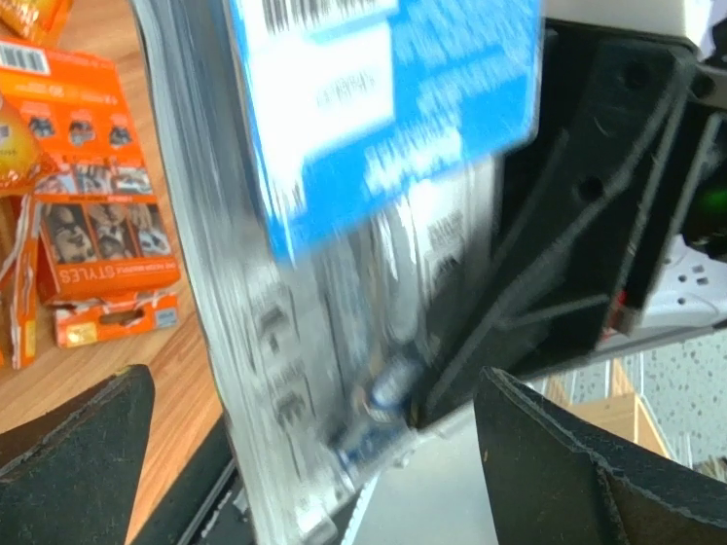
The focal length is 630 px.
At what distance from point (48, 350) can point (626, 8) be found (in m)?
0.345

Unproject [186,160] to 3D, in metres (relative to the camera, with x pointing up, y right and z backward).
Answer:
(0.021, -0.033, -0.116)

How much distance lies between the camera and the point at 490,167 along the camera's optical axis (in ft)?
0.608

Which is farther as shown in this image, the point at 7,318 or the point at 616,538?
the point at 7,318

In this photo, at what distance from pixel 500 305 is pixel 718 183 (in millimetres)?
174

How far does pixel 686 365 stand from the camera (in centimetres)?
236.1

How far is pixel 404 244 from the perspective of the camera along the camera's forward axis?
0.550 feet

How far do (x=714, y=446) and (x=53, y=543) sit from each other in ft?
9.208

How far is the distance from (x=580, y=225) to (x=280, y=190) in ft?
0.342

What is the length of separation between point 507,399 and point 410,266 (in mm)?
57

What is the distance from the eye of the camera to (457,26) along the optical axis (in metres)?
0.130

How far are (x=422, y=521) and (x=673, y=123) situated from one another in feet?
1.720

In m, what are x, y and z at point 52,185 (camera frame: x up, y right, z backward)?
(0.055, -0.195, -0.384)

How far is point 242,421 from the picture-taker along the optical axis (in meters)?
0.149

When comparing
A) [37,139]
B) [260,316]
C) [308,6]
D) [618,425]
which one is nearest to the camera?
[308,6]

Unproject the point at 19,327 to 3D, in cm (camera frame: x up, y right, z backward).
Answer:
(-3.1, -19.3, -33.9)

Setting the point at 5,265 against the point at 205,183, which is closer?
the point at 205,183

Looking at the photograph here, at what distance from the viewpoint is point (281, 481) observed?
6.46 inches

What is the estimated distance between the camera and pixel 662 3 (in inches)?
7.15

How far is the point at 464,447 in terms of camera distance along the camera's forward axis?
0.754 meters

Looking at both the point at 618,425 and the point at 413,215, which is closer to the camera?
the point at 413,215

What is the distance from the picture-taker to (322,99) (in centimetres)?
11.2

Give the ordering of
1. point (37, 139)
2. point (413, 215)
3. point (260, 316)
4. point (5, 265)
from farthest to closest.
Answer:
point (37, 139), point (5, 265), point (413, 215), point (260, 316)
